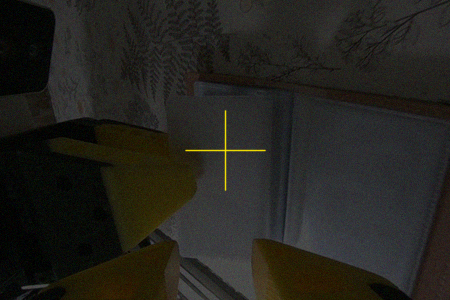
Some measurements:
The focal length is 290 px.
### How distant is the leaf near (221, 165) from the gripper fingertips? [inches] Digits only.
2.6

